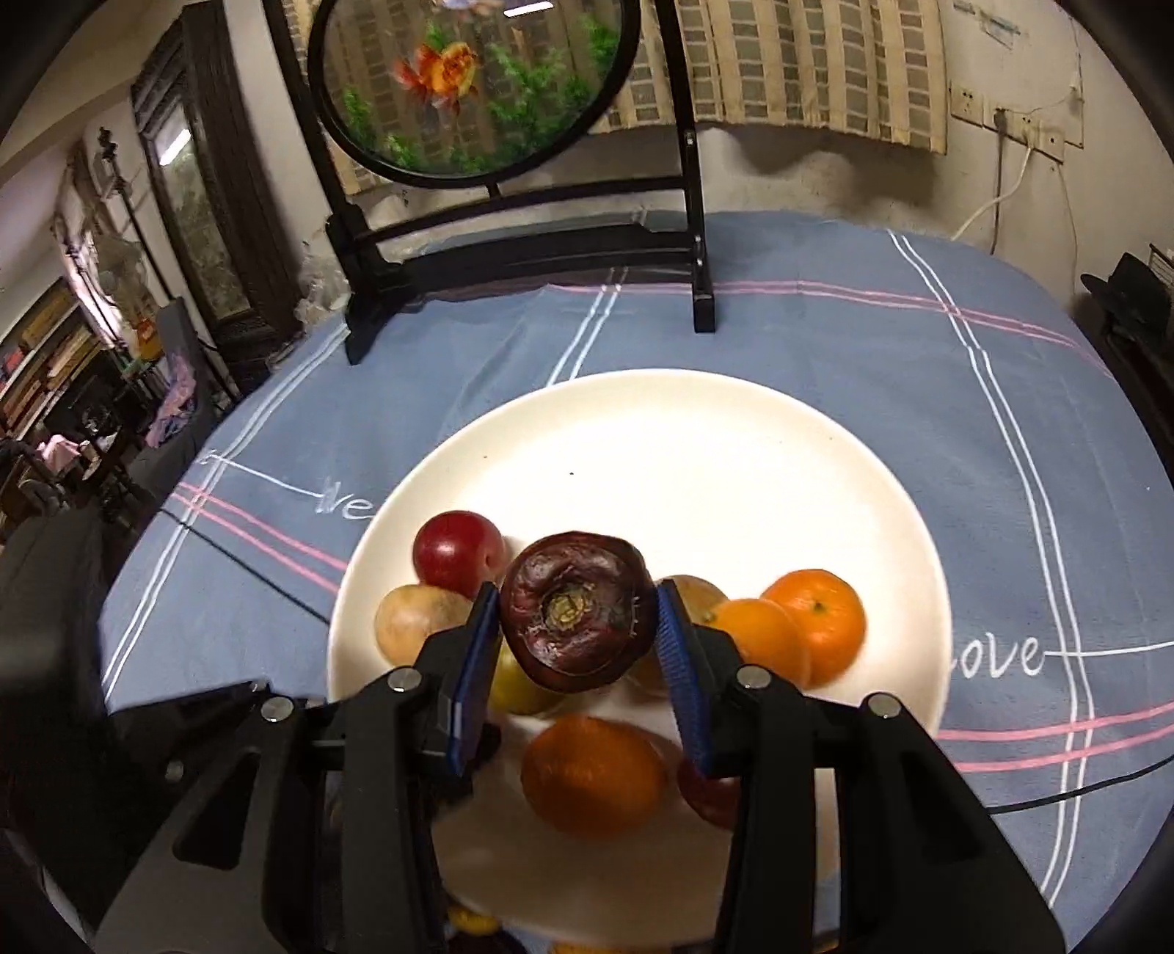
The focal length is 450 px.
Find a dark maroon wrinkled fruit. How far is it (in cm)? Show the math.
Pixel: (577, 594)
Endpoints: (557, 534), (600, 685)
Apparent span = √((600 − 557)² + (685 − 534)²) = 157 px
Real span ≈ 4.0 cm
Distance from the camera = focal length × real span ÷ apparent span = 450 × 4.0 ÷ 157 = 11.5 cm
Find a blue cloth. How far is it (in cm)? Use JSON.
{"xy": [927, 346], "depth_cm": 24.5}
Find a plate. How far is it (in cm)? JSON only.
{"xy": [727, 481], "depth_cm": 21.1}
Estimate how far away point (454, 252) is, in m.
0.389
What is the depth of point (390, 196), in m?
1.000
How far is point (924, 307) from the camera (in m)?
0.269
